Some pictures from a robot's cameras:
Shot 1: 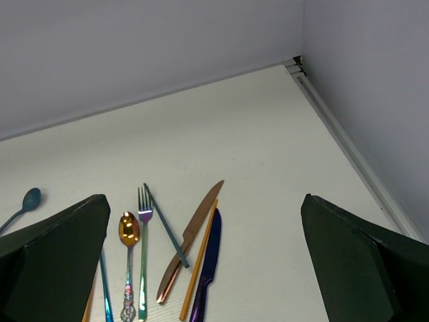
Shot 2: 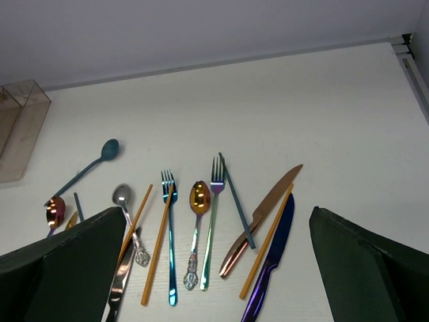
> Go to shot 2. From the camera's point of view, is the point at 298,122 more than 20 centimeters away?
yep
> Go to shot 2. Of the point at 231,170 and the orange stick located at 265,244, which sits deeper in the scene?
the point at 231,170
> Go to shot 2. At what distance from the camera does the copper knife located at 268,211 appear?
~46.1 centimeters
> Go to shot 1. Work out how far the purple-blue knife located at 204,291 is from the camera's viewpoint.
~42.9 centimeters
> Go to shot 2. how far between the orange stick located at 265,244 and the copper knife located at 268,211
~5.1 centimeters
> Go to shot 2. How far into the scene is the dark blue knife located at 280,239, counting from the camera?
~43.2 centimeters
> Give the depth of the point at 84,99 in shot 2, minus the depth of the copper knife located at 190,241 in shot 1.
23.6 centimeters
